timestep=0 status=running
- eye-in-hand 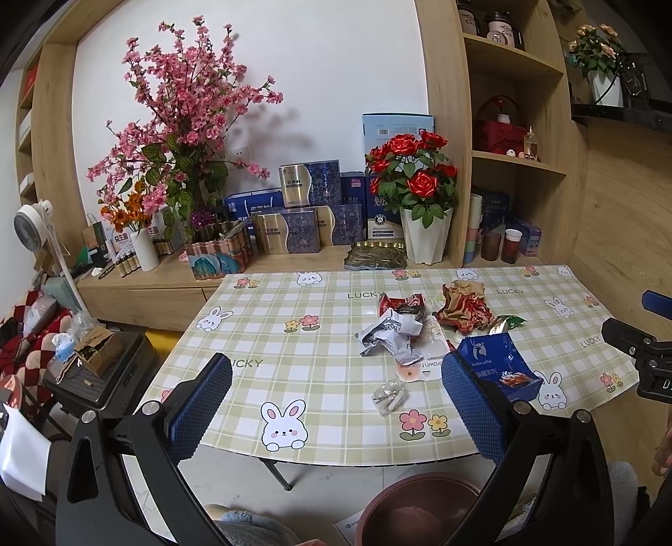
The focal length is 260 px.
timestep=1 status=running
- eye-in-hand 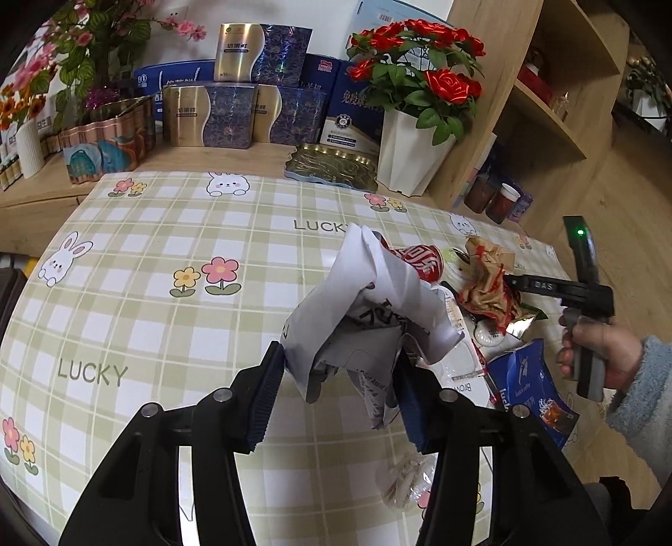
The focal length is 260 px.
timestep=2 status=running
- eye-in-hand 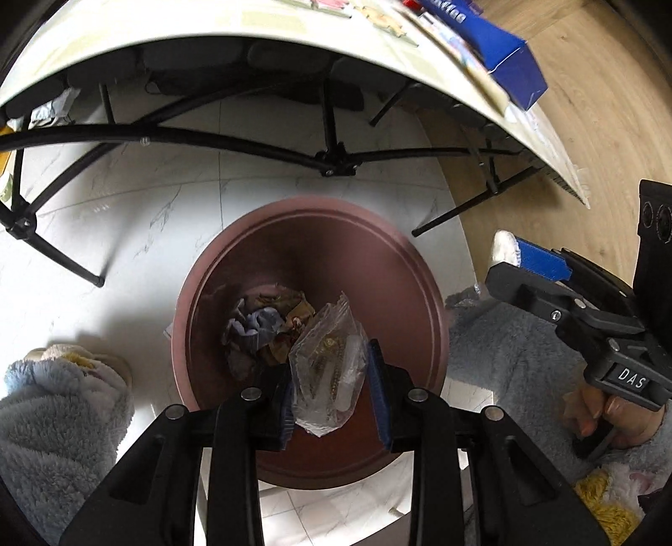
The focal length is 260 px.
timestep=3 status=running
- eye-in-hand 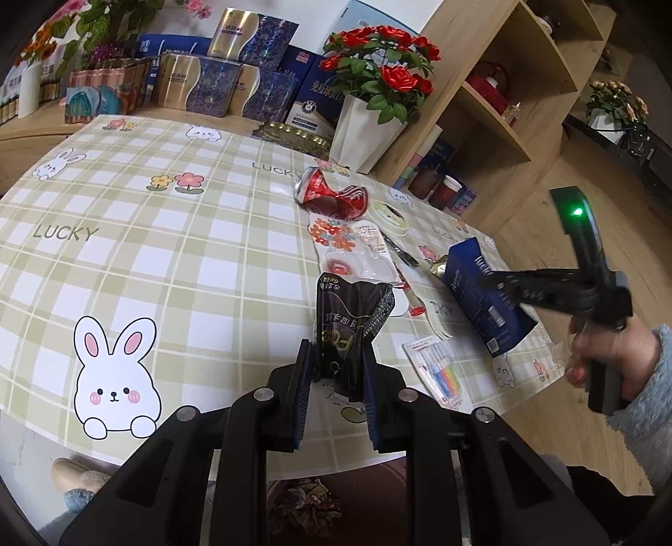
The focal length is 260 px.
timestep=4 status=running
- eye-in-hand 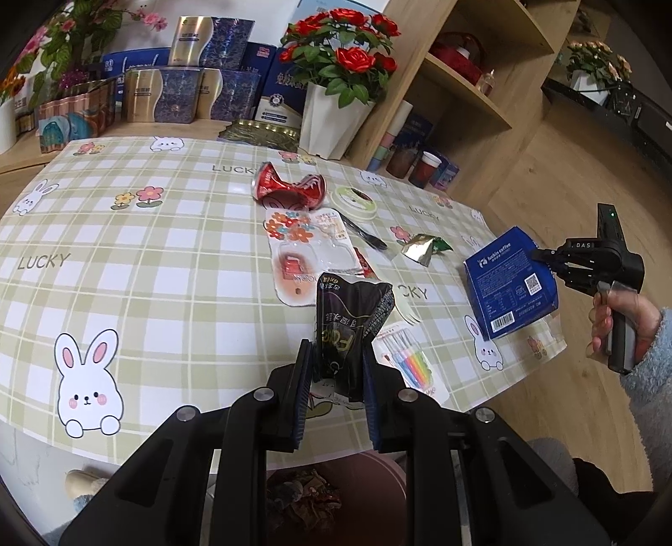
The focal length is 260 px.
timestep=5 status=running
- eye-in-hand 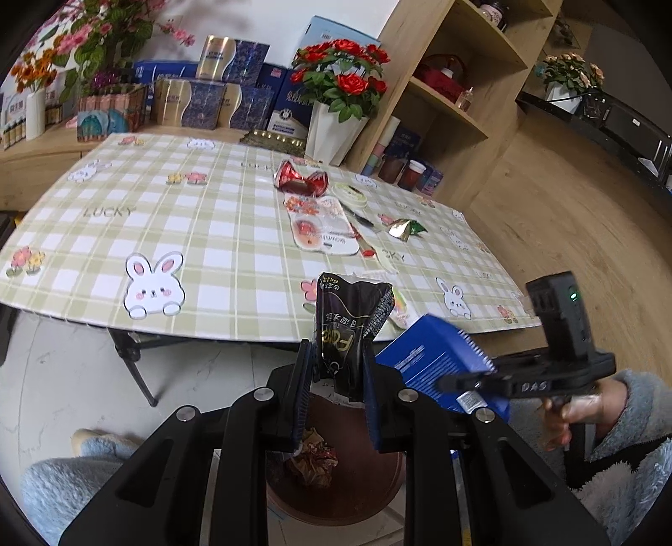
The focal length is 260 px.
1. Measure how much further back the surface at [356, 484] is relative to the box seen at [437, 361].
15.7 centimeters
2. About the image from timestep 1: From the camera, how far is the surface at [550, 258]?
58.8 centimeters
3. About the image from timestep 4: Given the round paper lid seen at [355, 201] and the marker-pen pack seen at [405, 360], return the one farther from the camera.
the round paper lid
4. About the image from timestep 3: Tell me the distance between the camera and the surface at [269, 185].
36.3 centimeters
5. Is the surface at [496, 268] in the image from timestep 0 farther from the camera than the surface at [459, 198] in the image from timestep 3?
no
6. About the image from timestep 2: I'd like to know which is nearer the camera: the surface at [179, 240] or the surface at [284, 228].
the surface at [284, 228]
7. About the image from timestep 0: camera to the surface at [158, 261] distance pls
104.1 centimeters
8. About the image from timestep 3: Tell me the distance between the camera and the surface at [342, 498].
40.7 centimeters
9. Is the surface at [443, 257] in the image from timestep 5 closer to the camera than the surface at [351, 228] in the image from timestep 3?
no
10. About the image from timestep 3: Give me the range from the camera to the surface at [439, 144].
85.2 centimeters
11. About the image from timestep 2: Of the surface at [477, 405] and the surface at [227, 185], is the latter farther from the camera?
no
